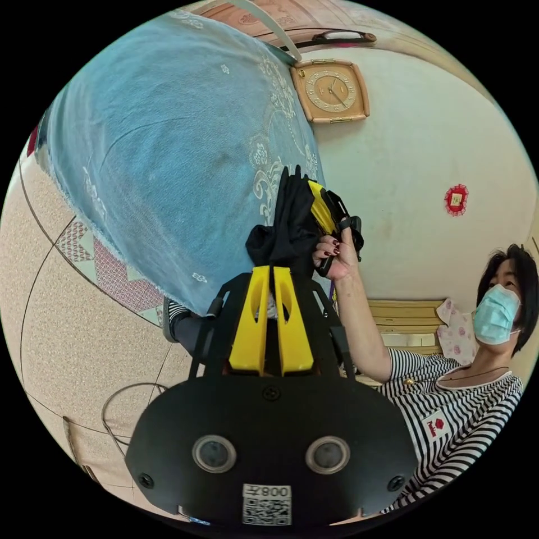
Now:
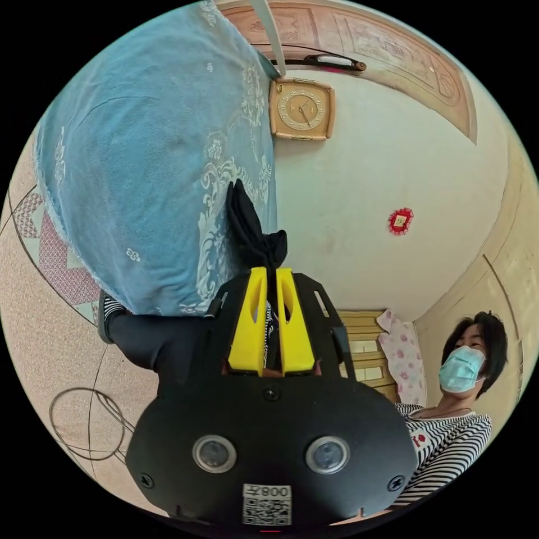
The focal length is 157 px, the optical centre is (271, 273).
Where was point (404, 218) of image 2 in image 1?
[460, 196]
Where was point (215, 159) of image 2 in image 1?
[263, 165]
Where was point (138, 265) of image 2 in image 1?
[206, 285]
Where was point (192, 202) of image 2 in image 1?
[250, 218]
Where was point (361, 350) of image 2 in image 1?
[418, 344]
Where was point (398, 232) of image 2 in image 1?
[456, 212]
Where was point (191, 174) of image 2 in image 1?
[244, 189]
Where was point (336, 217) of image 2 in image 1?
[390, 199]
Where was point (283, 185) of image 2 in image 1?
[331, 171]
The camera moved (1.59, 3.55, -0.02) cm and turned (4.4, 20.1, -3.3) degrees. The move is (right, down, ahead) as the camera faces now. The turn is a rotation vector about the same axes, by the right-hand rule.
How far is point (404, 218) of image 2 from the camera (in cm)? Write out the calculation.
Match in image 1: (460, 196)
Lens distortion: too large to triangulate
Depth ~ 101.6 cm
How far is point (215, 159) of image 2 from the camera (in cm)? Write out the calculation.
Match in image 1: (263, 165)
Lens distortion: too large to triangulate
Depth ~ 23.0 cm
